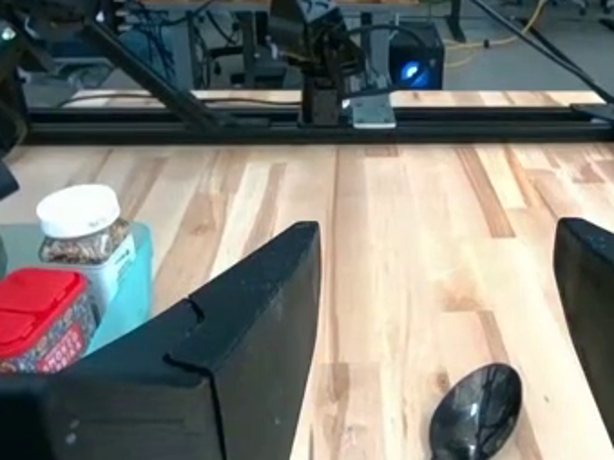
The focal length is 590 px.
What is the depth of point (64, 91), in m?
0.806
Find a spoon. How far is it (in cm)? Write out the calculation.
Location: (473, 413)
Edges: (433, 414), (508, 439)
Apparent span = √((508 - 433)² + (439 - 414)²) = 79 px
True span ≈ 4.6 cm
Distance from the camera = focal length × true span / apparent span = 590 × 4.6 / 79 = 34.4 cm
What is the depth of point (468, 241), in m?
0.539
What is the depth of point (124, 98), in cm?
79.3
